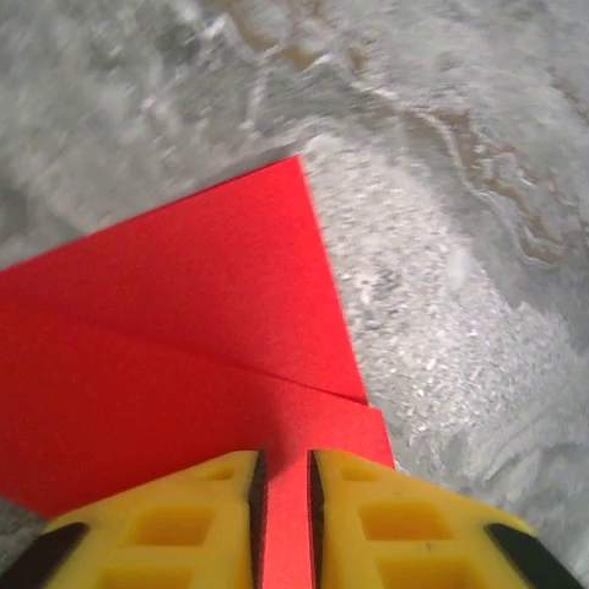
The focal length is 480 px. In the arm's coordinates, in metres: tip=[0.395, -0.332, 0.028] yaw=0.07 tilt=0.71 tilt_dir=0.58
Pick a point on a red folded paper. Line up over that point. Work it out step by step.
Red folded paper: pixel (151, 331)
Going straight down, the gripper lands at: (273, 467)
Gap right in the picture ≈ -0.025 m
Gap up in the picture ≈ 0.031 m
Picture right, in the arm's axes = (cos(yaw), sin(yaw)) = (cos(0.07), sin(0.07)) = (0.998, 0.070)
Picture up, in the arm's axes = (-sin(yaw), cos(yaw)) = (-0.070, 0.998)
Move = gap right * picture right + gap up * picture up = -0.025 * (0.998, 0.070) + 0.031 * (-0.070, 0.998) = (-0.027, 0.029) m
New position = tip + move = (0.395, -0.332) + (-0.027, 0.029) = (0.368, -0.303) m
Length of the move = sqrt((-0.027)^2 + 0.029^2) = 0.040 m
Lined up already (within 0.02 m)? 0.040 >= 0.02, so no
